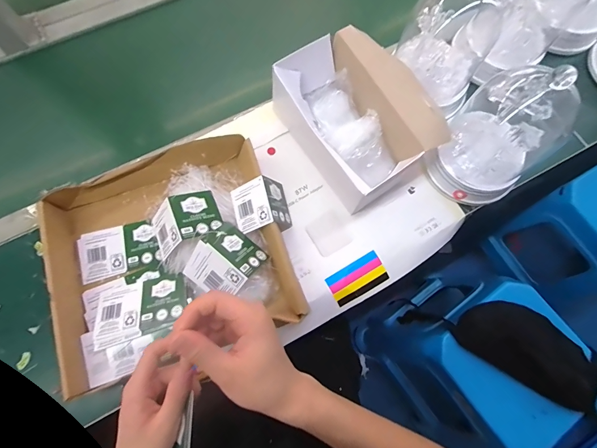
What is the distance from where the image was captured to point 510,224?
40.49 inches

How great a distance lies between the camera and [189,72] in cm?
75.8

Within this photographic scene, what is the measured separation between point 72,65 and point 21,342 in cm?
52.7

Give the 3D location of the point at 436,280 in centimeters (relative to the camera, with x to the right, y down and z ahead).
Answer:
(46.2, 18.8, 107.7)

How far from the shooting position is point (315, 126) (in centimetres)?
50.3

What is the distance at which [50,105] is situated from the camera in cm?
68.4

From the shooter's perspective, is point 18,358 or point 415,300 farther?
point 415,300

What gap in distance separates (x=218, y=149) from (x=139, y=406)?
0.34 m

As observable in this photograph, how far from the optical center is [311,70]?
50.1cm

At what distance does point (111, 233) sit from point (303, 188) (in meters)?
0.30

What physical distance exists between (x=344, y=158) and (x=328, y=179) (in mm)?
53

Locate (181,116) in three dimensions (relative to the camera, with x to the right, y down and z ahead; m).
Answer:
(-0.294, -0.270, 0.813)

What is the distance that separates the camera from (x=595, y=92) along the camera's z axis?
623mm

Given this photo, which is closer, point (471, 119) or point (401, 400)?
point (471, 119)

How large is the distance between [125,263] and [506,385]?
2.592ft

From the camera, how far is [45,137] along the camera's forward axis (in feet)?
2.38

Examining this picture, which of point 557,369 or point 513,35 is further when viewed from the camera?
point 557,369

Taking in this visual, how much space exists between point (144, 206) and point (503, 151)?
21.61 inches

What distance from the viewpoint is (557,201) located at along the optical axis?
2.868 ft

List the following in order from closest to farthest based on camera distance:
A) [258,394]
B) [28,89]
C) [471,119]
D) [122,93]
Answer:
1. [258,394]
2. [471,119]
3. [28,89]
4. [122,93]

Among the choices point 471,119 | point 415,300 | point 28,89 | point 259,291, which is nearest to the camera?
point 259,291

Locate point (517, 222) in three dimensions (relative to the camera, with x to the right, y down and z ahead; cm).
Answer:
(67.9, -0.6, 100.1)

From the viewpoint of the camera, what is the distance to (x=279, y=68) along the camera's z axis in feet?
1.54
